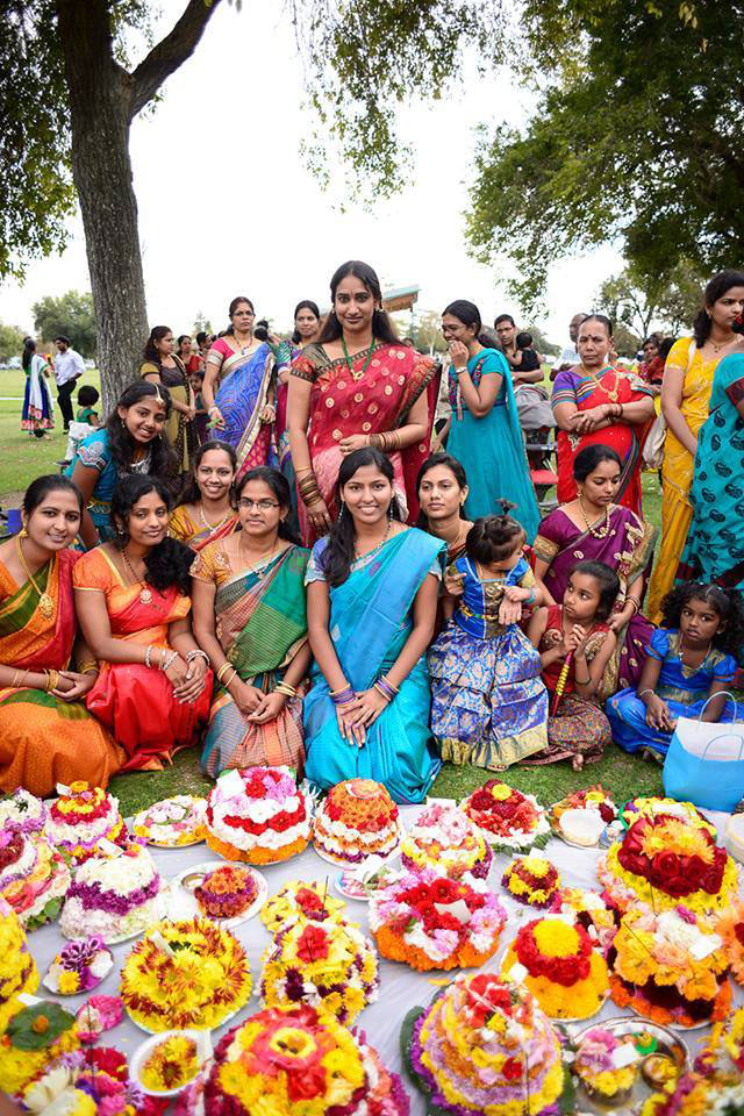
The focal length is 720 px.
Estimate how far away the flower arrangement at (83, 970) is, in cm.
207.2
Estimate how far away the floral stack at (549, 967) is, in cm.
194.1
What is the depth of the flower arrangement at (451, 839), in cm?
242.6
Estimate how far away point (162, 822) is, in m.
2.803
